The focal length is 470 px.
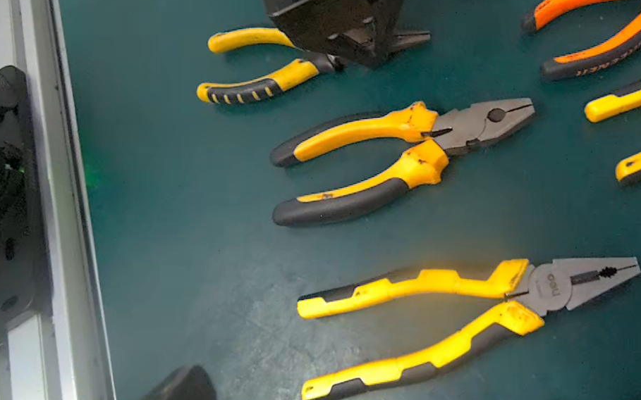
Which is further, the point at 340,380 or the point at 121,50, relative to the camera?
the point at 121,50

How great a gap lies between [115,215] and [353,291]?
182 millimetres

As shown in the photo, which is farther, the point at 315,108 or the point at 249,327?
the point at 315,108

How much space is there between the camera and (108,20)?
1.425ft

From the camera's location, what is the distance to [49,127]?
0.40 metres

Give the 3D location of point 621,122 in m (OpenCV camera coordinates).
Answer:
(0.178, -0.042, 0.249)

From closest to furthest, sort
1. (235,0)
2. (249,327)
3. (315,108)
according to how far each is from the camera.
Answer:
(249,327) → (315,108) → (235,0)

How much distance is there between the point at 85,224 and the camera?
36.7 centimetres

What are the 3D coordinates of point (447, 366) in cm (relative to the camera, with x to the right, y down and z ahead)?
(6.6, 7.7, 24.2)

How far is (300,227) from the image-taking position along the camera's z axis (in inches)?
12.05

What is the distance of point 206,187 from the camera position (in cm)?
34.1

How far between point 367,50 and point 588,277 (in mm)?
172

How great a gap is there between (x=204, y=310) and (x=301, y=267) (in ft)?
0.20

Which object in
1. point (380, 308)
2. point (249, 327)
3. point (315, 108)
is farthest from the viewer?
point (315, 108)

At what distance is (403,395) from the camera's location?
25.4cm

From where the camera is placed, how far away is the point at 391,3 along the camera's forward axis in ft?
0.80

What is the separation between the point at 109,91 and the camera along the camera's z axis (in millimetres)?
404

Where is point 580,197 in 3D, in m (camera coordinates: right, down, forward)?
(0.147, 0.000, 0.247)

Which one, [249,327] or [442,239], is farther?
[249,327]

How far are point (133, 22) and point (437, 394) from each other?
0.36 m

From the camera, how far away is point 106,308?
337 mm

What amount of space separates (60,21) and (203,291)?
288mm

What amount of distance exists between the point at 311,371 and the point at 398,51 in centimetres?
19.6
